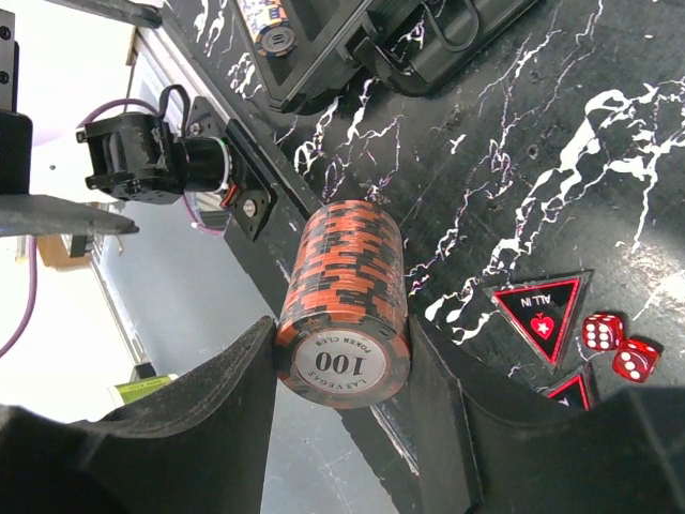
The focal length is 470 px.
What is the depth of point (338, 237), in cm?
15.3
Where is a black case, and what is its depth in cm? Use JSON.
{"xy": [347, 29], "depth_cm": 32.0}
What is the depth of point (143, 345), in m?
0.848
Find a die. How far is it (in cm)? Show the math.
Position in the image: (603, 326)
Opposite edges: (582, 331), (624, 331)
Apparent size = 624 - 582 = 42 px
Actual size ≈ 2.3 cm
Distance = focal length · actual size / apparent size = 470 · 2.3 / 42 = 25.7 cm
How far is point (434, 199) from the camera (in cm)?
35.1
